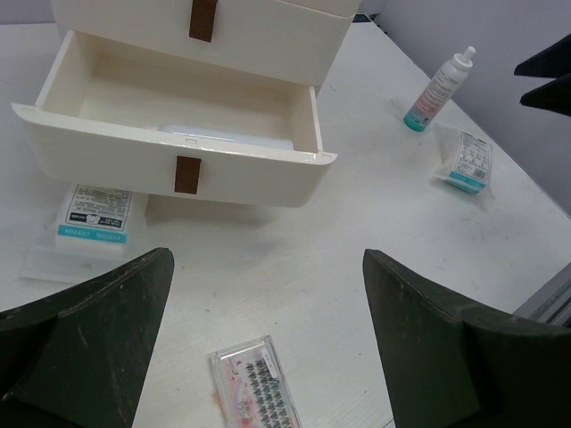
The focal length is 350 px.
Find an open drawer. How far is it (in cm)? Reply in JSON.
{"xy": [108, 147], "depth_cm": 28.6}
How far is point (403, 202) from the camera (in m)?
0.538
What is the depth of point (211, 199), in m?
0.350
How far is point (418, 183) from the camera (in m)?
0.573
